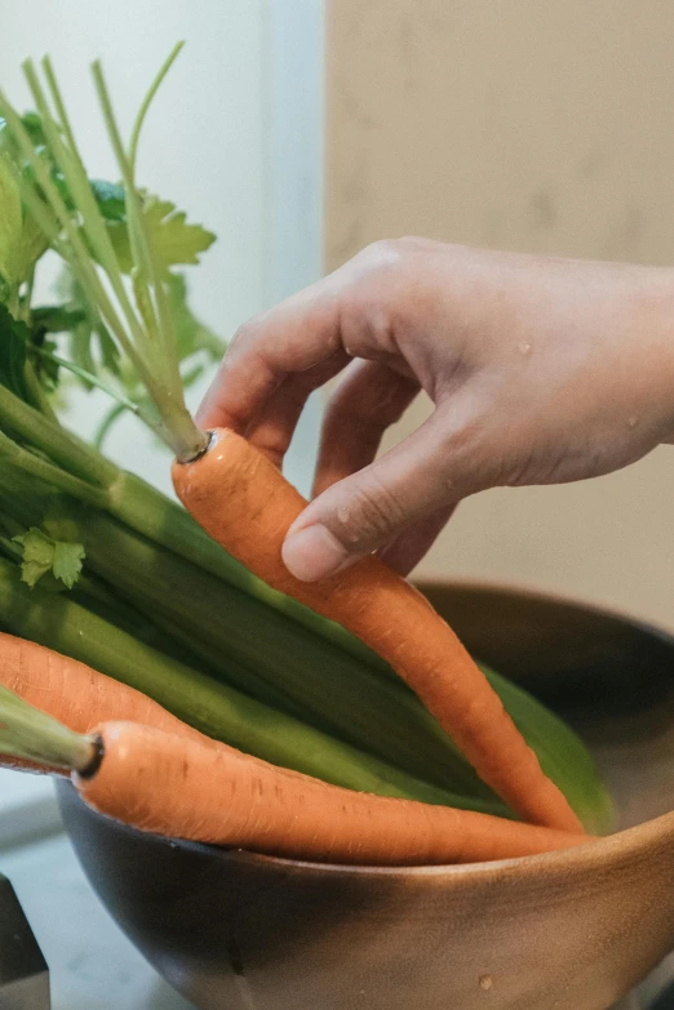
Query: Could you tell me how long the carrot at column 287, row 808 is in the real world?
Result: 14.5 centimetres
